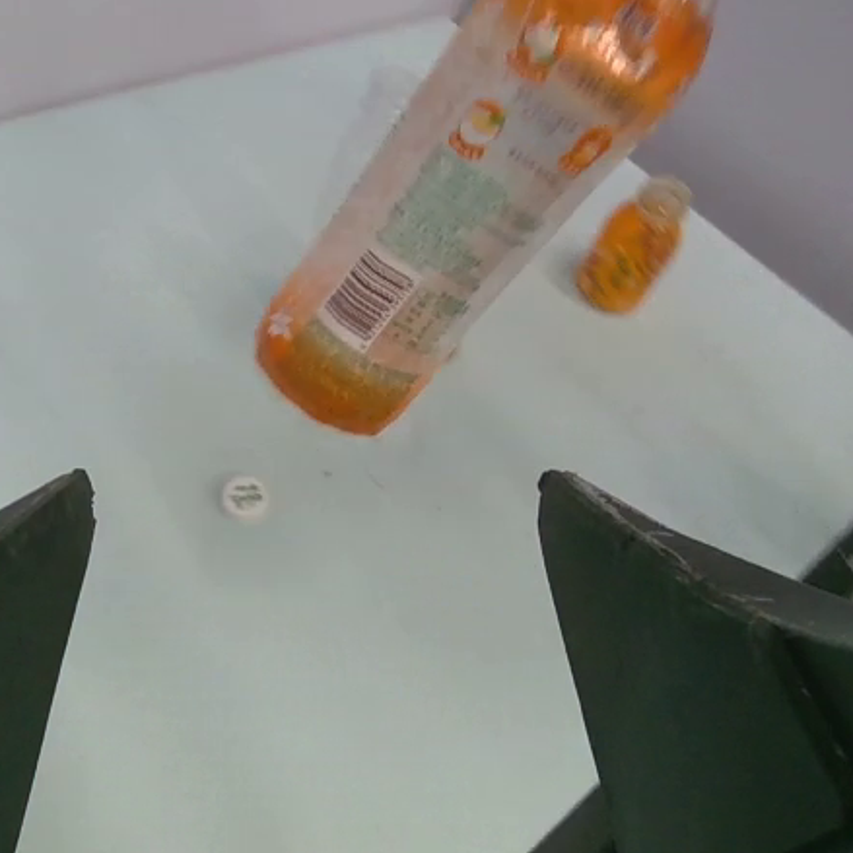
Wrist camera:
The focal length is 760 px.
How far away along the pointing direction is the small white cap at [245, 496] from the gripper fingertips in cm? Roughly 18.3 cm
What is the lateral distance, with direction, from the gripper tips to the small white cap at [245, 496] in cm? 4.8 cm left
